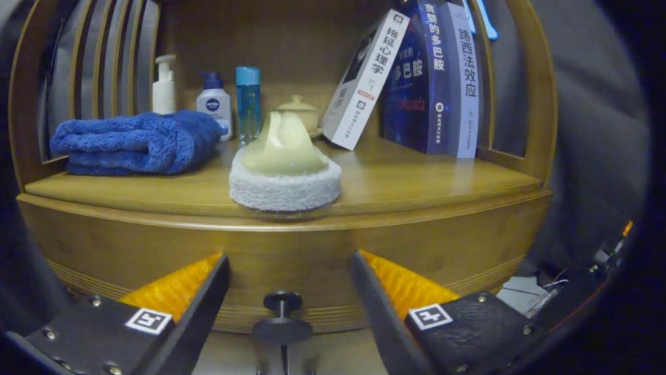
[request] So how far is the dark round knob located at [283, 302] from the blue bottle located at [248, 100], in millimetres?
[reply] 343 millimetres
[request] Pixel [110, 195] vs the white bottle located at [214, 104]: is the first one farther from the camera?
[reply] nope
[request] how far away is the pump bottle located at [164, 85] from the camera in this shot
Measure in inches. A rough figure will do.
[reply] 13 inches
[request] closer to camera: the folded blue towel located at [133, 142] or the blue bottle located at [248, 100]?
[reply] the folded blue towel
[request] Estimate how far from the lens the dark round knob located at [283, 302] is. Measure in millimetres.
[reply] 146 millimetres
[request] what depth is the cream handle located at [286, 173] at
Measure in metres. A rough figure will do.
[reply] 0.14 metres
